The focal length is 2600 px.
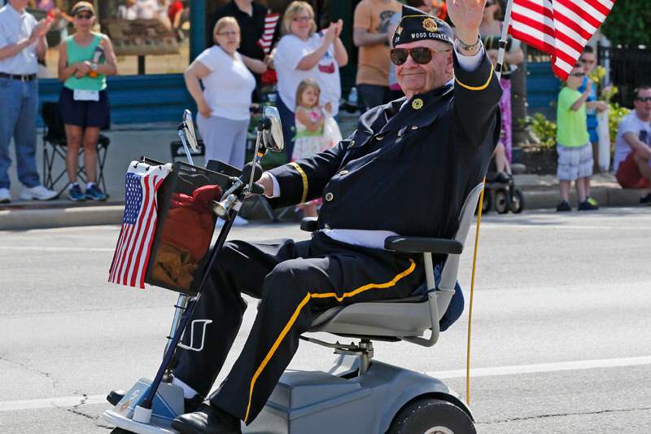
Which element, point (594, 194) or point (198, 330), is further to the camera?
point (594, 194)

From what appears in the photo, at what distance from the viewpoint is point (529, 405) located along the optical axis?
1203cm

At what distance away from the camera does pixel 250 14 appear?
28625mm

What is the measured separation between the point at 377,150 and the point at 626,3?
32.4 metres

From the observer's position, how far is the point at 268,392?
9.15m

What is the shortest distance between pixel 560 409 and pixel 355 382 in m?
2.46

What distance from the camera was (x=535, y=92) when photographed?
123ft

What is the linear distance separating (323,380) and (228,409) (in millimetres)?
698

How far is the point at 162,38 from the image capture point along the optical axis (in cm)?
3256

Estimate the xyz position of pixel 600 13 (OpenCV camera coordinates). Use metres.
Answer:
(1.24, -0.91, 11.68)

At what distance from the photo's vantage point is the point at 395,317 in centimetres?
955

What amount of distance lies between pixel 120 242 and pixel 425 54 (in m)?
1.52

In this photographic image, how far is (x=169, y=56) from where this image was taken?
1289 inches

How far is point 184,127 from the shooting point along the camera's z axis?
33.7 feet

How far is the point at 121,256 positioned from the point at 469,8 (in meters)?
1.51

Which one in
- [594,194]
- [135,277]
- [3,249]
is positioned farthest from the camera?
[594,194]

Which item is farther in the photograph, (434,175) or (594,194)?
(594,194)

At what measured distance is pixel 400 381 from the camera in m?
9.62

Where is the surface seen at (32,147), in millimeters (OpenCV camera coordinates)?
(-2948, -697, 26172)

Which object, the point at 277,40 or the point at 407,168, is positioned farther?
the point at 277,40

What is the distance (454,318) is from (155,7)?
22.6 metres

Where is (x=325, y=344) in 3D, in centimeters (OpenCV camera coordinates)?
(0, 49, 1004)

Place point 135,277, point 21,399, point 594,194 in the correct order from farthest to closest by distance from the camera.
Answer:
point 594,194, point 21,399, point 135,277
